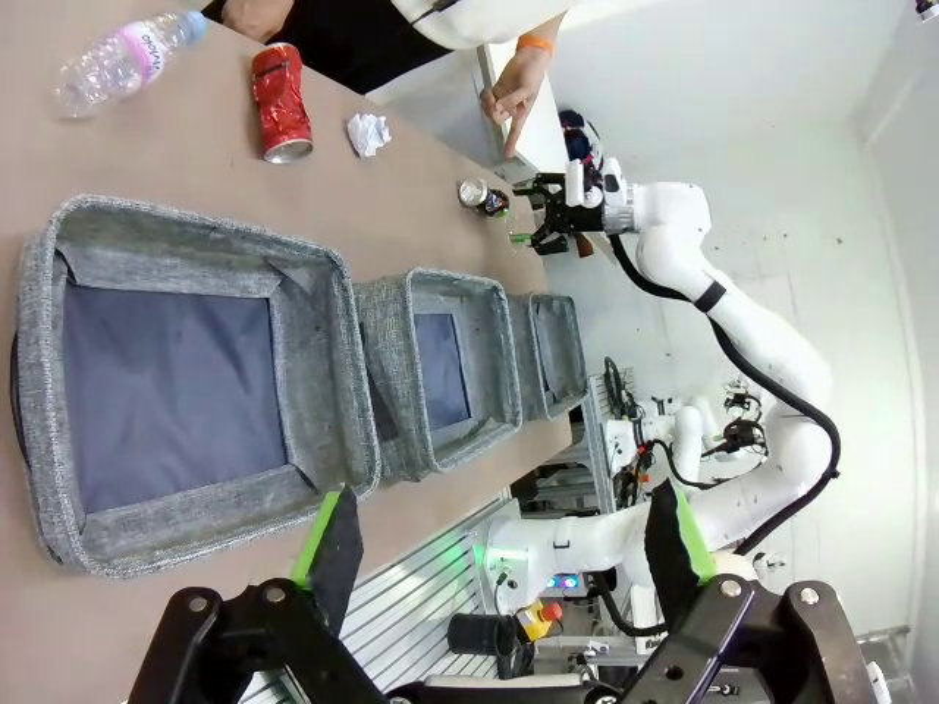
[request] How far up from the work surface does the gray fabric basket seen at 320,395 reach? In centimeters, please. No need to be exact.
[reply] It stands 8 centimetres high.
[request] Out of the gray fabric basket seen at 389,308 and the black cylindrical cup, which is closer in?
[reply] Going with the gray fabric basket.
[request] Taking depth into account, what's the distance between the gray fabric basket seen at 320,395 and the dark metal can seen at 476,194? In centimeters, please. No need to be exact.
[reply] Straight line: 56 centimetres.
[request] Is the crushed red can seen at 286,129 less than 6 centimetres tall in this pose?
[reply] yes
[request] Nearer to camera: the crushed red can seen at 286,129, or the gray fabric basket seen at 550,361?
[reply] The crushed red can is closer.
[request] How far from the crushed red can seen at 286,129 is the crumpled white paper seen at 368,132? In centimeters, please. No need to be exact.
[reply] Best guess: 18 centimetres.
